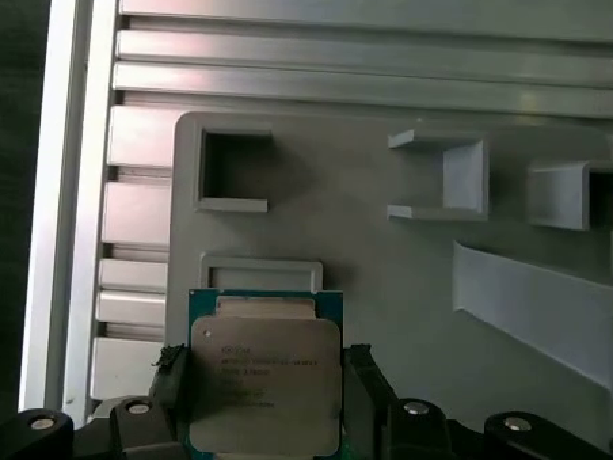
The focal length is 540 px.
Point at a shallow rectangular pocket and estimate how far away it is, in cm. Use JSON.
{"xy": [261, 274], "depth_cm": 25.7}
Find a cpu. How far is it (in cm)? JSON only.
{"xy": [262, 358], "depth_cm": 15.1}
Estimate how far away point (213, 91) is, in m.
0.280
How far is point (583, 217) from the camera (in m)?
0.225
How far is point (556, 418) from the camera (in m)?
0.259
